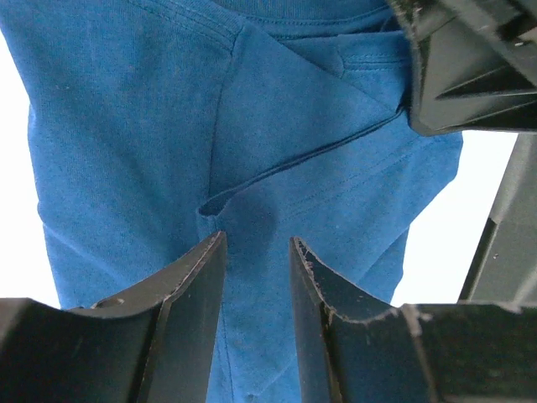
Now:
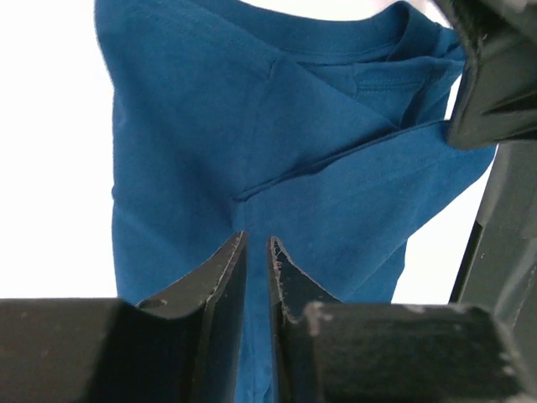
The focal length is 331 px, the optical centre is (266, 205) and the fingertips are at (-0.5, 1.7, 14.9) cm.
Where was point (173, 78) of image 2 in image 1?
[104, 58]
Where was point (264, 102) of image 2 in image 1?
[228, 85]
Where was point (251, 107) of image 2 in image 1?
[211, 93]
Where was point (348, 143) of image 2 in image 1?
[334, 134]
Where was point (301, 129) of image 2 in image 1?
[276, 118]
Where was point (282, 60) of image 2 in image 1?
[249, 32]
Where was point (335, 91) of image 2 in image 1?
[317, 70]
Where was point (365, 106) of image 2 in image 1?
[354, 87]
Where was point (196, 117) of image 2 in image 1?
[139, 109]
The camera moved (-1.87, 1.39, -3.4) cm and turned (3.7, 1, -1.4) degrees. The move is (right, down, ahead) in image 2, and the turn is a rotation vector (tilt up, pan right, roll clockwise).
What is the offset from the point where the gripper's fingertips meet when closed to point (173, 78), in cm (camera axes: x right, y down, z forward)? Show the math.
Match in image 1: (104, 58)
Lens distortion: small
Without the rotation = (104, 58) rotated by (-3.7, -1, 1.4) degrees = (105, 78)
Parallax in x = 105 - 173 = -68 px
Pixels from centre = 105 - 266 = -161 px
Depth = (focal length × move right - pixels from centre × move ahead) / parallax = (331 × (-1.87) - (-161) × (-3.4)) / (-68) = (-618.97 - 547.4) / (-68) = -1166.37 / (-68) = 17.2 cm
Right of the camera = (x - centre x) × depth / focal length = (173 - 266) × 17.2 / 331 = -4.8 cm
Down from the camera = (y - centre y) × depth / focal length = (78 - 205) × 17.2 / 331 = -6.6 cm
From the fingertips = (right, down, depth) - fingertips = (-4.8, -6.6, 17.2) - (-0.5, 1.7, 14.9) = (-4.3, -8.3, 2.3) cm
Between the fingers? no
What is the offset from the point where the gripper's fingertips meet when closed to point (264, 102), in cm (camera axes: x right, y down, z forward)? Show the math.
Match in image 1: (228, 85)
Lens distortion: small
Without the rotation = (228, 85) rotated by (-3.7, -1, 1.4) degrees = (226, 108)
Parallax in x = 226 - 264 = -38 px
Pixels from centre = 226 - 266 = -40 px
Depth = (focal length × move right - pixels from centre × move ahead) / parallax = (331 × (-1.87) - (-40) × (-3.4)) / (-38) = (-618.97 - 136) / (-38) = -754.97 / (-38) = 19.9 cm
Right of the camera = (x - centre x) × depth / focal length = (264 - 266) × 19.9 / 331 = -0.1 cm
Down from the camera = (y - centre y) × depth / focal length = (102 - 205) × 19.9 / 331 = -6.2 cm
From the fingertips = (right, down, depth) - fingertips = (-0.1, -6.2, 19.9) - (-0.5, 1.7, 14.9) = (0.4, -7.9, 5.0) cm
Between the fingers? no
